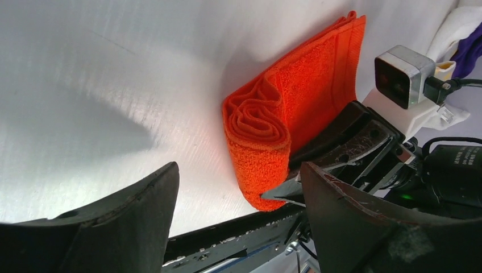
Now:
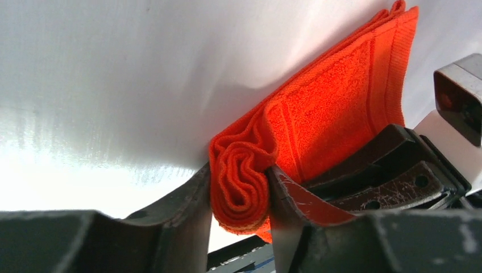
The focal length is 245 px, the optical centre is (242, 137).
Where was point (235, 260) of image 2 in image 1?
[231, 240]
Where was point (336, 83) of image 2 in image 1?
[314, 64]
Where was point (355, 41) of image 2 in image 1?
[326, 32]
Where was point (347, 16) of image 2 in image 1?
[320, 14]
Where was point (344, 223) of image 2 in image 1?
on the gripper
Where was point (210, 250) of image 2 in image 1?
[212, 223]
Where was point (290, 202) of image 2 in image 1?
on the gripper
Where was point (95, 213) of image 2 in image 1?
on the gripper
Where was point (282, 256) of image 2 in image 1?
on the gripper
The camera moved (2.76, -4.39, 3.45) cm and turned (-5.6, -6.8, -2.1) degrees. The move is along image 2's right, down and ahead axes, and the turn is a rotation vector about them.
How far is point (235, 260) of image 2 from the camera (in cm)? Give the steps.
Match in image 1: (231, 240)
Lens distortion: small
Without the rotation = (231, 240) rotated by (5.6, 6.8, 2.1) degrees = (257, 213)
Shift in y = 213 - 260 = -47 px
Pixels from centre = 213 - 137 = 76 px
Depth = (focal length * move down - pixels from centre * move ahead) / shift = (245 * (-4.39) - 76 * 3.45) / (-47) = (-1075.55 - 262.2) / (-47) = -1337.75 / (-47) = 28.5 cm
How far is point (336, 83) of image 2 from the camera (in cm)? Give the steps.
Match in image 1: (314, 64)
Lens distortion: small
Without the rotation = (314, 64) rotated by (5.6, 6.8, 2.1) degrees = (354, 37)
Shift in y = 37 - 83 = -46 px
Pixels from centre = 37 - 137 = -100 px
Depth = (focal length * move down - pixels from centre * move ahead) / shift = (245 * (-4.39) - (-100) * 3.45) / (-46) = (-1075.55 - (-345)) / (-46) = -730.55 / (-46) = 15.9 cm
